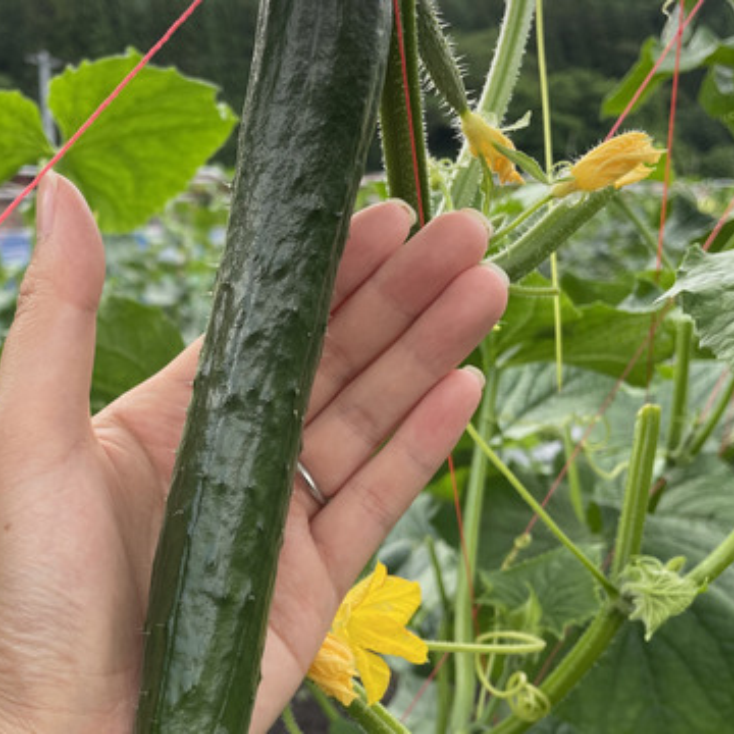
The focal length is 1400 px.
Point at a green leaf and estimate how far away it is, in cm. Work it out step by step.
Pixel: (135, 135)
Edges: (60, 164), (233, 119)
Size in pixels = √((233 - 60)² + (164 - 119)²) = 179 px
Real size ≈ 8.8 cm
Distance from the camera = focal length × real size / size in pixels = 1400 × 8.8 / 179 = 68.8 cm
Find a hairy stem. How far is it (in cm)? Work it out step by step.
Pixel: (637, 488)
Edges: (616, 578), (653, 406)
Size in pixels = √((653 - 616)² + (578 - 406)²) = 176 px
Real size ≈ 6.1 cm
Distance from the camera = focal length × real size / size in pixels = 1400 × 6.1 / 176 = 48.5 cm
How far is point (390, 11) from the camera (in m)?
0.397
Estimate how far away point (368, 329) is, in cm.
50.5
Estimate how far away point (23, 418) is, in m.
0.445
